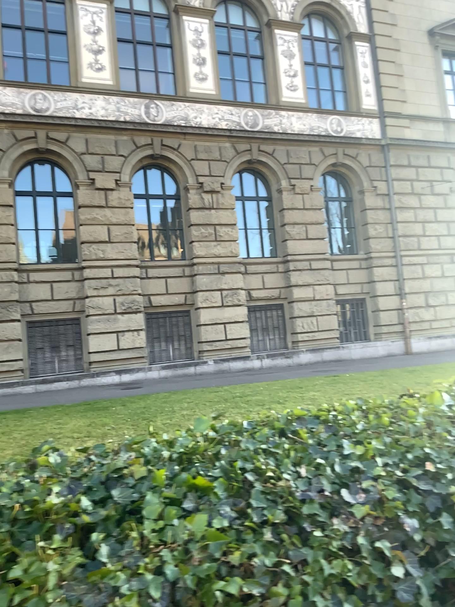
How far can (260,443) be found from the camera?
5.22 feet

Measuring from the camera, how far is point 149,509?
128 cm

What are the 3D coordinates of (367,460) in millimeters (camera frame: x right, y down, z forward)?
(426, 494, 1520)

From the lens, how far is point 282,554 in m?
1.19

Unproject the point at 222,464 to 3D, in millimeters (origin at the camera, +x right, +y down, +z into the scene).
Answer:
(-11, 492, 1472)

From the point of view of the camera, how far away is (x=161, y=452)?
5.24 feet

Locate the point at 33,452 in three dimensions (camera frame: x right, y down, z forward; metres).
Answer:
(-0.62, 0.50, 1.62)

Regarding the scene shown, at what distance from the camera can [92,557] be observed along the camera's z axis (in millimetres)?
1153

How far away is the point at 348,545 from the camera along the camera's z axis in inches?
49.0

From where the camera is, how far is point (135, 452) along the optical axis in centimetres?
164

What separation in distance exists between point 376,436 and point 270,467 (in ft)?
1.43

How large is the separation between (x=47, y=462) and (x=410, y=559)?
41.0 inches

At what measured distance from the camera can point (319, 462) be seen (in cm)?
150

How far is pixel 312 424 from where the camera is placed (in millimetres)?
1765

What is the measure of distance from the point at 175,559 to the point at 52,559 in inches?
10.8
